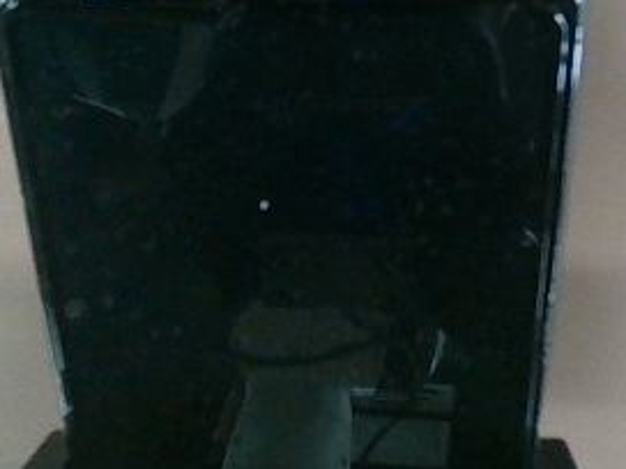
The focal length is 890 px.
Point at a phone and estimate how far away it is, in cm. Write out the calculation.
Position in the image: (293, 166)
Opposite edges: (49, 327), (546, 327)
Size in the image = 546 - 49 = 497 px
True size: about 7.0 cm
Distance from the camera = focal length * true size / size in the image = 890 * 7.0 / 497 = 12.5 cm
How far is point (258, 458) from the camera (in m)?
0.13
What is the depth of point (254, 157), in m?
0.12
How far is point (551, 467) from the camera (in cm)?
13.7
